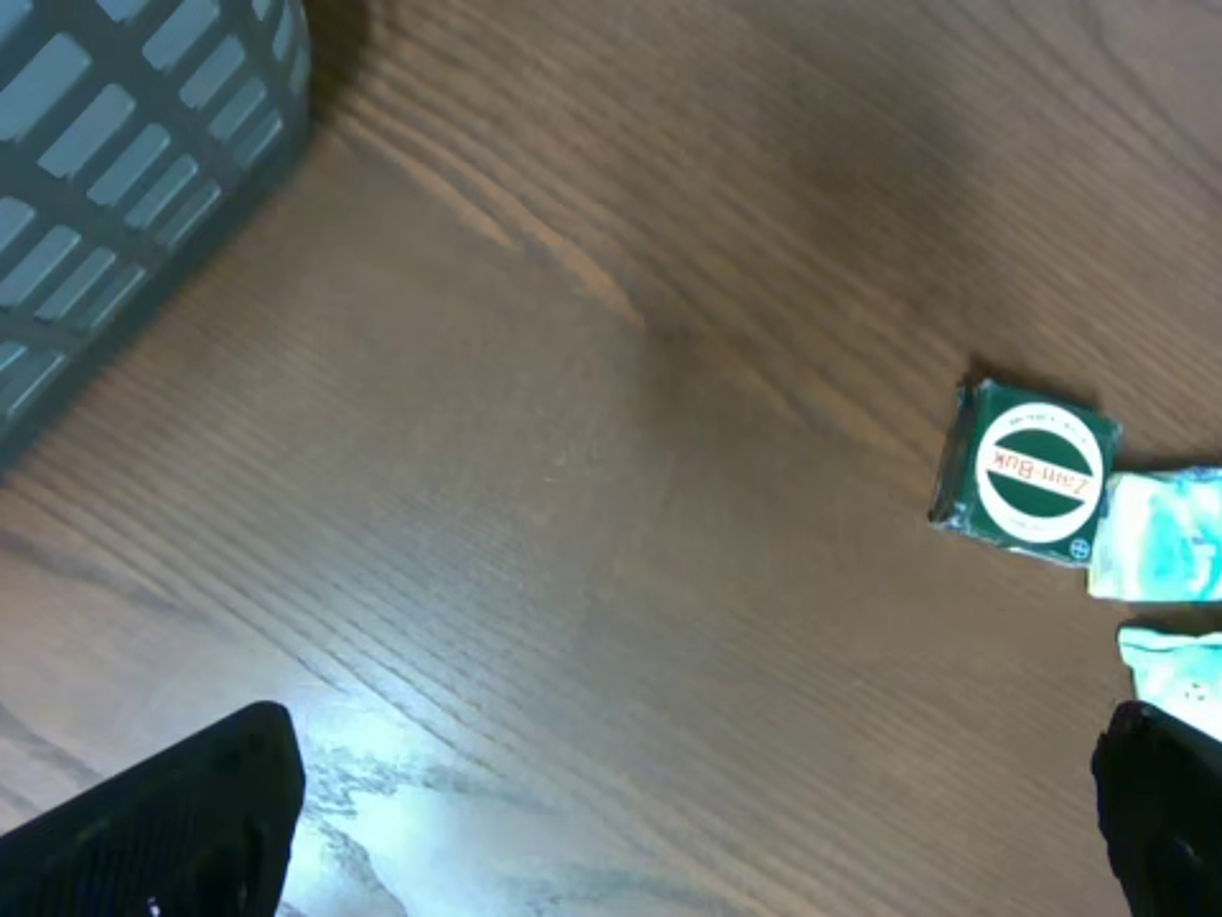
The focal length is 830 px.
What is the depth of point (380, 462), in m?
0.319
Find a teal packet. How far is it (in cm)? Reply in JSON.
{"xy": [1185, 546], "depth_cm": 33.2}
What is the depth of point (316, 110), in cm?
32.6
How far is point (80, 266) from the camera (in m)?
0.240
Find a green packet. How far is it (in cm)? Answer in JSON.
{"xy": [1027, 459], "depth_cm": 33.0}
